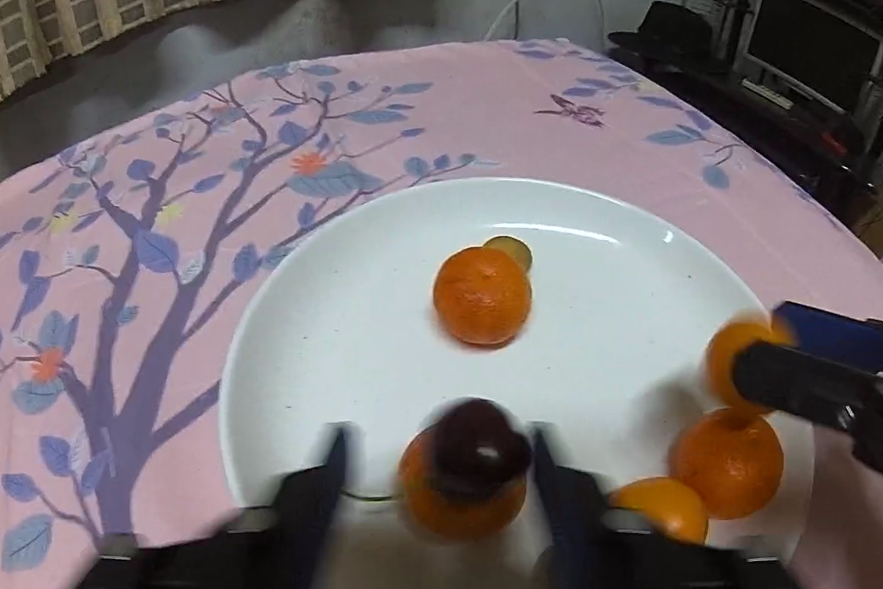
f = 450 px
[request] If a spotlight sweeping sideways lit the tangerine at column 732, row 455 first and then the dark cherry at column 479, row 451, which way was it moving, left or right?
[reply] Left
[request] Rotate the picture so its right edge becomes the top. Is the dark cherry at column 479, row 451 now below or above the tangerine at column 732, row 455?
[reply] Below
